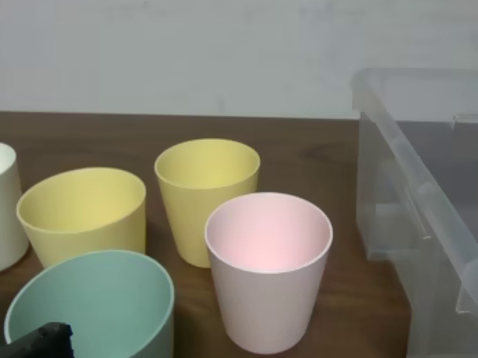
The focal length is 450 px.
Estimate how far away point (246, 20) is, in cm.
53.3
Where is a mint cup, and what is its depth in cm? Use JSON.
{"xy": [105, 293], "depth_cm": 25.3}
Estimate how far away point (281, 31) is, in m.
0.540
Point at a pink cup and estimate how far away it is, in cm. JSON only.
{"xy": [268, 227], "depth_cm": 30.4}
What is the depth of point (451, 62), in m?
0.560
